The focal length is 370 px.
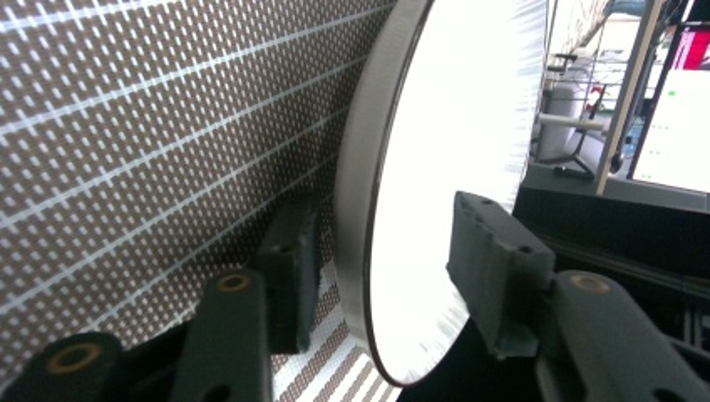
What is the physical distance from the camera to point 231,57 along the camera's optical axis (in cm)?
8.0

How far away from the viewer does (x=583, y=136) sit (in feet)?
5.74

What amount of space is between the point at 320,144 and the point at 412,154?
1.91 inches

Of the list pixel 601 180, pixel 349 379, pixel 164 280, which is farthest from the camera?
pixel 601 180

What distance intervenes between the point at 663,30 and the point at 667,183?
22.86 inches

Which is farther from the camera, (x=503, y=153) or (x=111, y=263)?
(x=503, y=153)

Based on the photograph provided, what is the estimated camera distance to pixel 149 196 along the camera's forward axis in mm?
74

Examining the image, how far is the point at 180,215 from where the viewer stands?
80 millimetres

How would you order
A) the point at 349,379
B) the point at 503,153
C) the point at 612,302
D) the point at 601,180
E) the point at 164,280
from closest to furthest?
the point at 612,302, the point at 164,280, the point at 349,379, the point at 503,153, the point at 601,180

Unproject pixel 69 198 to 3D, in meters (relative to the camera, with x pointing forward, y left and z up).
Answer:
(0.062, 0.049, 0.000)

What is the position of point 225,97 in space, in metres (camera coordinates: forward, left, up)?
(0.082, 0.029, 0.023)

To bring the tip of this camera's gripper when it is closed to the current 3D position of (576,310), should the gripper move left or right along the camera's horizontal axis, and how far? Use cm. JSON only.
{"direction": "right", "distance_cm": 2.8}

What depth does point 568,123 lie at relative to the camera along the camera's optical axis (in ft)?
5.98

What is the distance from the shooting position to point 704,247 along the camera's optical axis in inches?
30.15

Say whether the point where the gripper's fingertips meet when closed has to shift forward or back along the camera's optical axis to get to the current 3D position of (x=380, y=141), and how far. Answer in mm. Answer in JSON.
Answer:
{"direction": "back", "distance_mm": 42}

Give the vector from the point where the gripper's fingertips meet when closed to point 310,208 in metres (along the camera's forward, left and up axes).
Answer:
(-0.019, 0.020, 0.004)

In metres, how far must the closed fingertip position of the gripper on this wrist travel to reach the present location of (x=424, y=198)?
0.07

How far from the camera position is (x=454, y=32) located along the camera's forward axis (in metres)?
0.15

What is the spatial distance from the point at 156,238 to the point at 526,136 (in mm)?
212

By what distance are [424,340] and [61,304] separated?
14.8 centimetres

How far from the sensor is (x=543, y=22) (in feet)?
0.59

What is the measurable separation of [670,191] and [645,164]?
5.32 inches

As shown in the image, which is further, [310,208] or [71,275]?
[310,208]

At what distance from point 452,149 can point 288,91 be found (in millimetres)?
110

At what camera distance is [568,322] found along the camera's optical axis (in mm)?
60

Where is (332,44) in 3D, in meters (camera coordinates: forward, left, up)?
(0.106, 0.006, 0.045)

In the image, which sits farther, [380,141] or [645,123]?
[645,123]
